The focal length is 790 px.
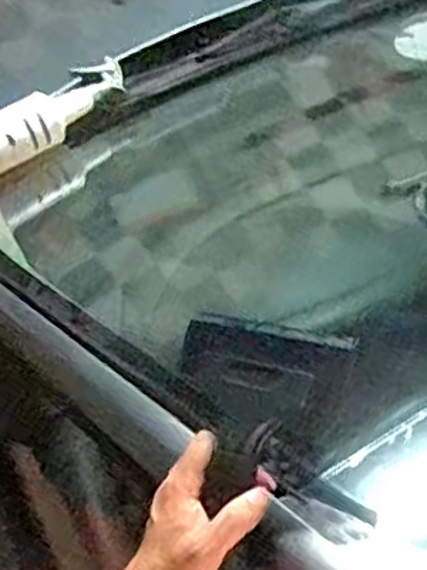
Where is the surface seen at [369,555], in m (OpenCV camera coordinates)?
(0.106, 0.184, 0.549)

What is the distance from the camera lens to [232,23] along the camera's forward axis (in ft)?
4.97

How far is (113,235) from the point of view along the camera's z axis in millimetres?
2782

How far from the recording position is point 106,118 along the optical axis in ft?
4.50

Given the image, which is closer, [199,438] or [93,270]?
[199,438]

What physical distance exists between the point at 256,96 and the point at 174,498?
7.982ft

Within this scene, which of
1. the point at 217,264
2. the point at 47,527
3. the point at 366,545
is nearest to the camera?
the point at 366,545

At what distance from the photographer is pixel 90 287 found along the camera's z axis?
2688 mm

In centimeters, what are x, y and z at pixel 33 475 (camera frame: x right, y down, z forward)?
(-23.4, 24.6, 102.8)

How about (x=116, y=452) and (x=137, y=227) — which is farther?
(x=137, y=227)

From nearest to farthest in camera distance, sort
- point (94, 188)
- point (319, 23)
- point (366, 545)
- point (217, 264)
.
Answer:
point (366, 545) < point (319, 23) < point (94, 188) < point (217, 264)

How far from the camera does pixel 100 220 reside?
2.79 metres

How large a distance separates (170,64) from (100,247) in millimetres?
1310

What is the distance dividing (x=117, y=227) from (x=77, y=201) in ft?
1.08

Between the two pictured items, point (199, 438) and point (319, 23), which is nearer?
point (199, 438)

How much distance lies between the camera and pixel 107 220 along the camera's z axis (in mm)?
2797

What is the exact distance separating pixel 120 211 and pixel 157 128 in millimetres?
370

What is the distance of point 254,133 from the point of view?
282.7cm

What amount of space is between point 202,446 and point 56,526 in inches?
21.89

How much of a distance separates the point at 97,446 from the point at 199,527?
1.816 feet

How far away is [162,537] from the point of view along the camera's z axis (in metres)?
0.53

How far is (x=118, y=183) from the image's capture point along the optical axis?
2747 millimetres

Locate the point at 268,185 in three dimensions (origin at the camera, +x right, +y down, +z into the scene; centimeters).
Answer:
(20.2, -36.6, 292.8)
